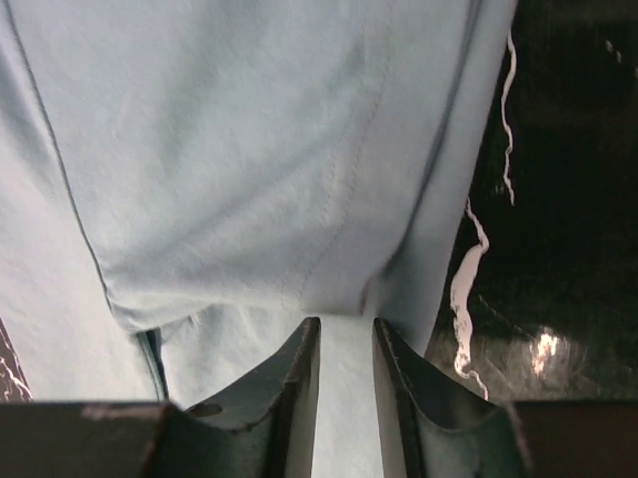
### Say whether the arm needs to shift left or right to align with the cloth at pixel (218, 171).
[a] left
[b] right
a

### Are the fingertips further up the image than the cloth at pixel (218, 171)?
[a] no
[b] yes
a

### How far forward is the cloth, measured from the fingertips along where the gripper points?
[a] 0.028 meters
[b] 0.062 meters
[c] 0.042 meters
c

